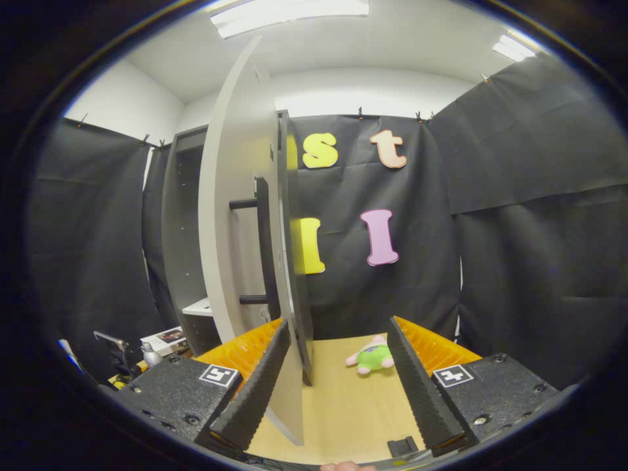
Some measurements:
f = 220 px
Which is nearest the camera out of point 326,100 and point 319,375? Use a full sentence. Of point 326,100 and point 319,375, the camera is closer to point 319,375.
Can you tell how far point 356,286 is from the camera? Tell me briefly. Measured from the camera, point 356,286 is 39.3 inches away.
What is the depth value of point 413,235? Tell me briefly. The image puts point 413,235 at a depth of 38.1 inches.
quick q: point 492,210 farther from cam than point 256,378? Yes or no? Yes.
